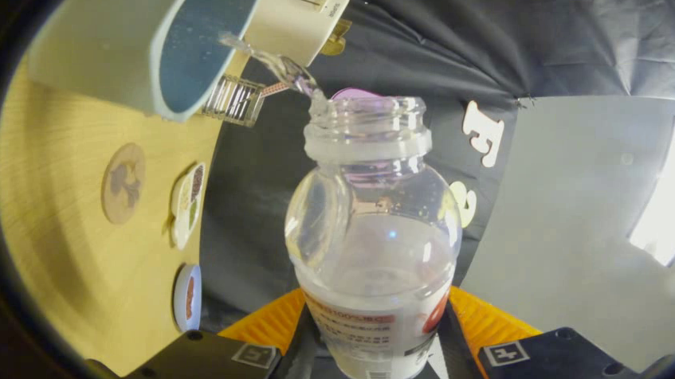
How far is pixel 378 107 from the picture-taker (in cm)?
7.4

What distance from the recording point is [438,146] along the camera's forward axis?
107.7 centimetres

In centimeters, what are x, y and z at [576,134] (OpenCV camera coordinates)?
(124.2, -33.0, 92.0)

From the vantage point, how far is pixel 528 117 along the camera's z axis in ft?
3.98

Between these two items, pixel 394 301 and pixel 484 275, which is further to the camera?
pixel 484 275

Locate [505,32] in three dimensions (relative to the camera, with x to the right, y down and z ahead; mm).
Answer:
(622, -717, 682)

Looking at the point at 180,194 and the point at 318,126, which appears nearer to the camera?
the point at 318,126

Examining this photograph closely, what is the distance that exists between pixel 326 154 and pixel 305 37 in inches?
15.11

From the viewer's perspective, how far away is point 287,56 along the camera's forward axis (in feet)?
1.46

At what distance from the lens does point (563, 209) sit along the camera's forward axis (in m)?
0.95

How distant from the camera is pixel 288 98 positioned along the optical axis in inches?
31.17

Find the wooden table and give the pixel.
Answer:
(68, 202)

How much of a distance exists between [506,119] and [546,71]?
18.36 inches

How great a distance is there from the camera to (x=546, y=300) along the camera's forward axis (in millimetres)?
908

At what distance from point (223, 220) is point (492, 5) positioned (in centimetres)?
121.3

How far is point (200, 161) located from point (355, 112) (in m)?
0.47

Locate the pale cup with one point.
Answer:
(147, 28)

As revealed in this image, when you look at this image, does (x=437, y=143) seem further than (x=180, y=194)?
Yes

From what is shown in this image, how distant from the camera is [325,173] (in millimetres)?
85

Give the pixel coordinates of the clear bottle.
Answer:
(374, 234)
